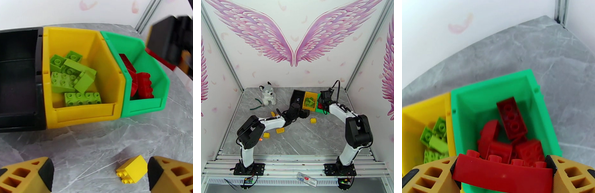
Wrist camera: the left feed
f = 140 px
Please find the distance between the black container seen at (7, 120) and the gripper's fingertips.

142 mm

how much do we translate the arm in the plane perpendicular to the gripper's axis to target the loose yellow lego seen at (131, 169)

44 mm right and 95 mm down

How much more forward travel do the fingers need to be level with the yellow container seen at (82, 115)?

104 mm

Question for the scene: gripper goes 30 mm ahead in its facing direction — is the loose yellow lego seen at (131, 169) still beyond it?

Yes

So is the yellow container seen at (82, 115) left of the fingers, or right of them?

Left

